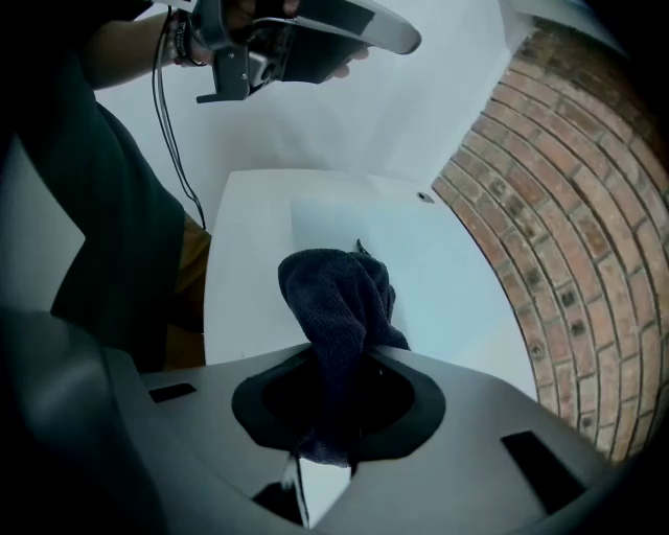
Looking through the camera, the spot at [396, 130] is about 0.32 meters away.
Taking depth into account, the spot at [245, 163] and the spot at [225, 205] are 0.15 meters apart.
The image puts the spot at [310, 241] at a depth of 0.24 meters.
From the lens, the spot at [225, 205] is about 0.24 meters away.
